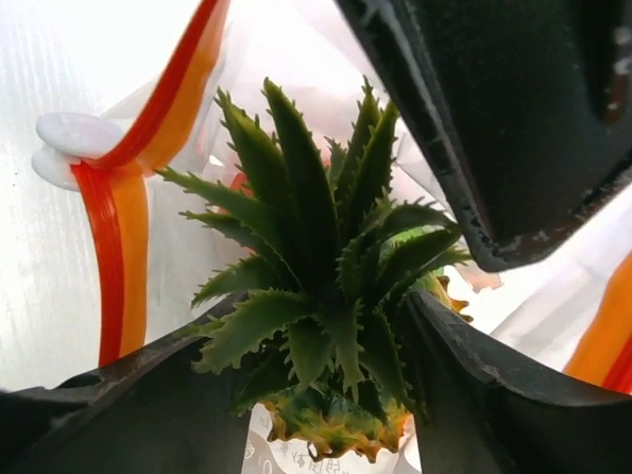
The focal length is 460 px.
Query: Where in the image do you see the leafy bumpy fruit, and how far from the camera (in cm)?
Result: (318, 261), 12.4 cm
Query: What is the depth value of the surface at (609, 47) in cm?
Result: 4.9
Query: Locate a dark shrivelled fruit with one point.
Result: Not visible
